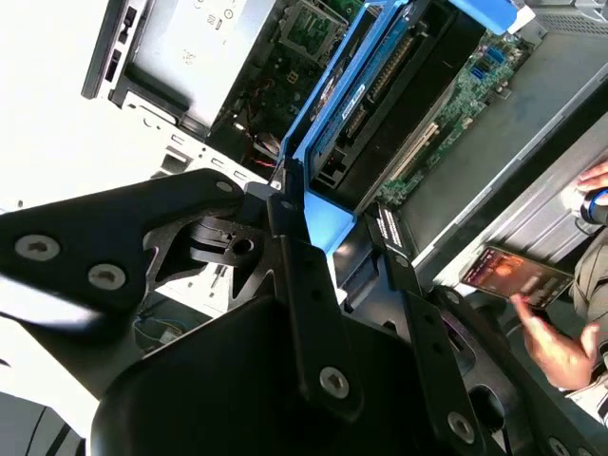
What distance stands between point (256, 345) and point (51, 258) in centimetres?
3.9

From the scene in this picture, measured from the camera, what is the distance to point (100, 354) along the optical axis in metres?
0.064

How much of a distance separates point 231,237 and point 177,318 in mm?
1830

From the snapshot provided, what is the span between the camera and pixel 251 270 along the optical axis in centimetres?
11.1

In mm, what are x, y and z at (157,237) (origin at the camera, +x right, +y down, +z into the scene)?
(-33, 3, 86)

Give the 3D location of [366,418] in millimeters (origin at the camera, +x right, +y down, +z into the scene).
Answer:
(12, 35, 68)

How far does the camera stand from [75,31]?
0.933 feet

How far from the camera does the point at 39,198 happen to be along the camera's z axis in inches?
21.63

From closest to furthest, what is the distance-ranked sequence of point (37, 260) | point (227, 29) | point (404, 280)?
point (37, 260), point (404, 280), point (227, 29)

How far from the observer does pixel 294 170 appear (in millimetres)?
145

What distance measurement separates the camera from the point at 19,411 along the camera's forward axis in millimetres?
1068

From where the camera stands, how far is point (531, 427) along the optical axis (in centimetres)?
8.4

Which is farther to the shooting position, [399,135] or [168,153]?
[168,153]

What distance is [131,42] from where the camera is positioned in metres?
0.283

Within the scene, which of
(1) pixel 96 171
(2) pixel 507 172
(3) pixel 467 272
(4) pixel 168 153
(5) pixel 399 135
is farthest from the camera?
(3) pixel 467 272

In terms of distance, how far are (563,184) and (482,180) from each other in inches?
8.76

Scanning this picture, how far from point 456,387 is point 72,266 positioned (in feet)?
0.257

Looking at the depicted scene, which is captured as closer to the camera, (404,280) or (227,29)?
(404,280)

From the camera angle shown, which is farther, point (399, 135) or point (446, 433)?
point (399, 135)

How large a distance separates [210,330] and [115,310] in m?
0.017

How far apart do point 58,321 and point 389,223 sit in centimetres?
43.4

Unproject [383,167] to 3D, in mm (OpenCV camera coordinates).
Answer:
(31, -22, 145)

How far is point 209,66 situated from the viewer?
11.77 inches
